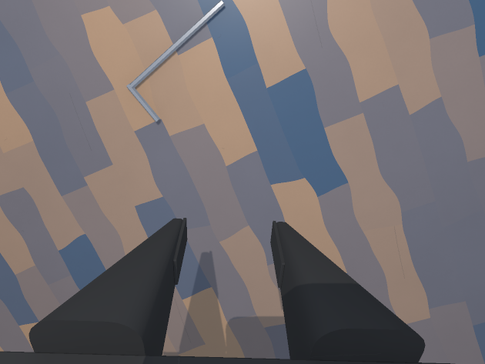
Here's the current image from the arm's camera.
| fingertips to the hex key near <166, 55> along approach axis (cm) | 6.6 |
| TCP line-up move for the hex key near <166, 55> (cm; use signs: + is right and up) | (-3.6, +7.2) |
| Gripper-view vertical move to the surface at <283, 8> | up |
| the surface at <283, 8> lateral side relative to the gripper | right |
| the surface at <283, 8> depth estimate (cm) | 15.8 |
